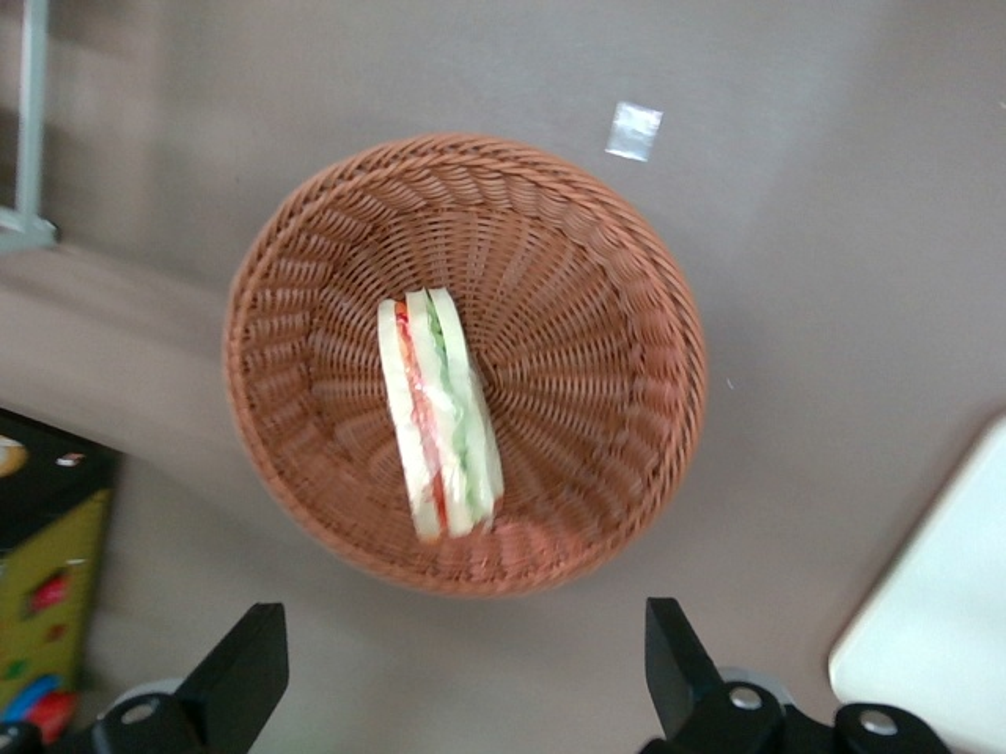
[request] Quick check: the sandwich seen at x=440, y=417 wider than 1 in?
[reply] yes
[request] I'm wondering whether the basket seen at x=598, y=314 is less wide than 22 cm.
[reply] no
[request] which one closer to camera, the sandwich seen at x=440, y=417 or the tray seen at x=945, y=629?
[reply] The sandwich is closer to the camera.
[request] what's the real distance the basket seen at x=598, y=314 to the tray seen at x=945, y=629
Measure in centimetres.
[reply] They're about 36.6 cm apart.
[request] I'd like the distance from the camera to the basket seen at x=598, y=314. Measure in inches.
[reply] The depth is 15.6 in.
